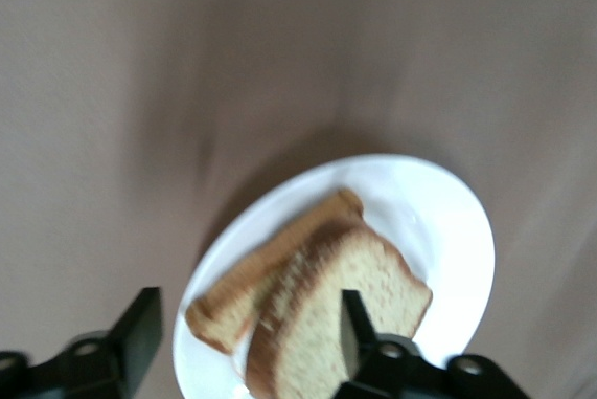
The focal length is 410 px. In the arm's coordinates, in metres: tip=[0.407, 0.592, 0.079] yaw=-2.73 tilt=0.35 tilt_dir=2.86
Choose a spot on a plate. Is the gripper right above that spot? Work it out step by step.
Plate: pixel (418, 204)
Where the gripper would land: (231, 242)
Offset right in the image ≈ 0.123 m
Offset up in the image ≈ -0.001 m
Image right, in the arm's axes = (cos(yaw), sin(yaw)) = (cos(-2.73), sin(-2.73)) = (-0.916, -0.400)
Image up, in the arm's axes = (-sin(yaw), cos(yaw)) = (0.400, -0.916)
Move = offset right × image right + offset up × image up = 0.123 × (-0.916, -0.400) + (-0.001) × (0.400, -0.916) = (-0.113, -0.048) m
New position = tip + move = (0.407, 0.592) + (-0.113, -0.048) = (0.294, 0.544) m
Length of the move = √((-0.113)² + (-0.048)²) = 0.123 m
Lined up (within 0.02 m)? 0.123 ≥ 0.02, so no
